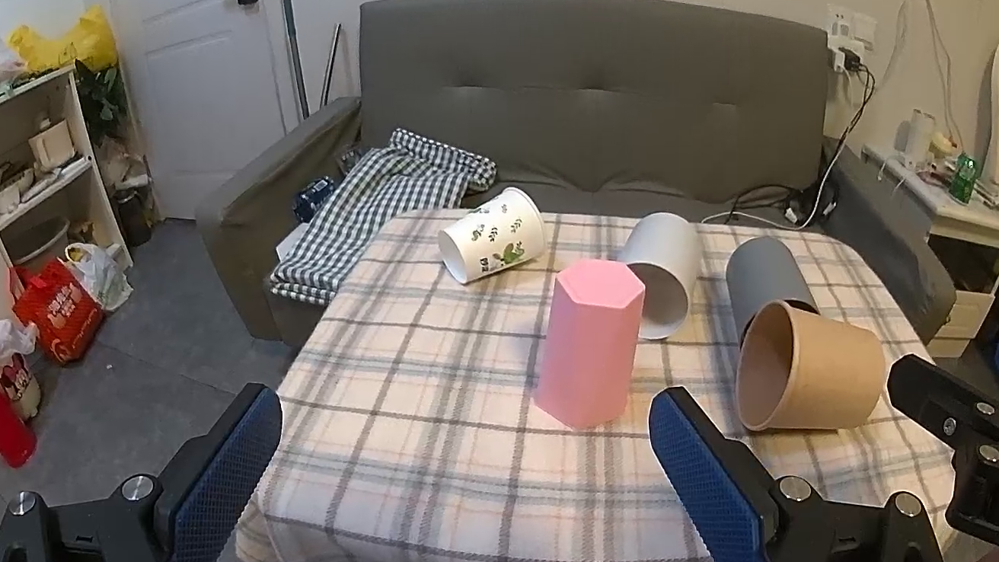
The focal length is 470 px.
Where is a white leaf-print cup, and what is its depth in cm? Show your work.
Pixel: (493, 246)
Endpoints: (479, 206), (505, 269)
Span in the image = √((505 − 479)² + (269 − 206)²) = 68 px
Actual span ≈ 6.1 cm
Distance = focal length × actual span ÷ span in the image = 470 × 6.1 ÷ 68 = 42.2 cm
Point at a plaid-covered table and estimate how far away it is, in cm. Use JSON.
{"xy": [451, 469], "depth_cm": 26.2}
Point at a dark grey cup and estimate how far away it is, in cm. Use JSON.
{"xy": [767, 279], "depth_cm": 30.1}
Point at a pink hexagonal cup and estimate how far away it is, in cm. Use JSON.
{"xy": [588, 345], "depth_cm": 25.4}
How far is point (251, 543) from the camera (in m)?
0.25
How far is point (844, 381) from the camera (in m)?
0.21
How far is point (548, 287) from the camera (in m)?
0.41
